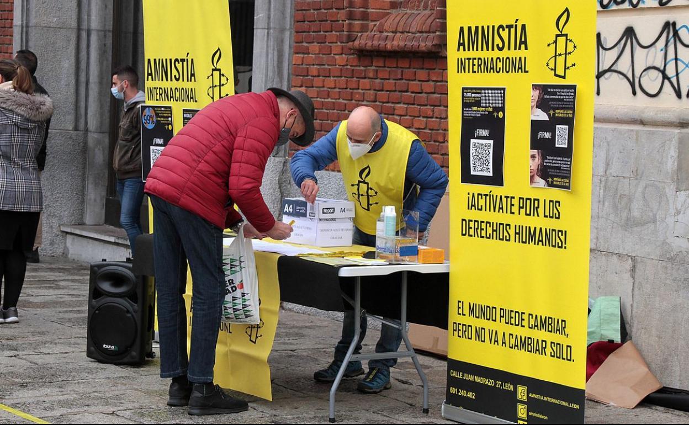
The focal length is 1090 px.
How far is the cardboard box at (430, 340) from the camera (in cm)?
759.8
